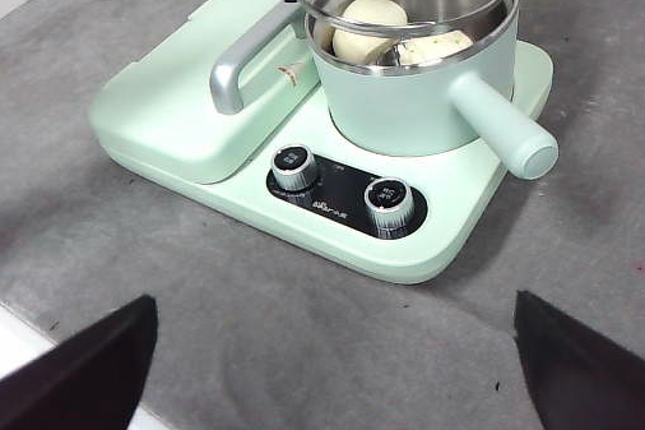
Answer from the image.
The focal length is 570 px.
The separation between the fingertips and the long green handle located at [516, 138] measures 0.26 metres.
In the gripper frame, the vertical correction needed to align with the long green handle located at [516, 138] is 0.03 metres down.
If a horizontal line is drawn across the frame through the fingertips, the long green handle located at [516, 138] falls above it.
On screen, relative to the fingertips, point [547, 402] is lower.
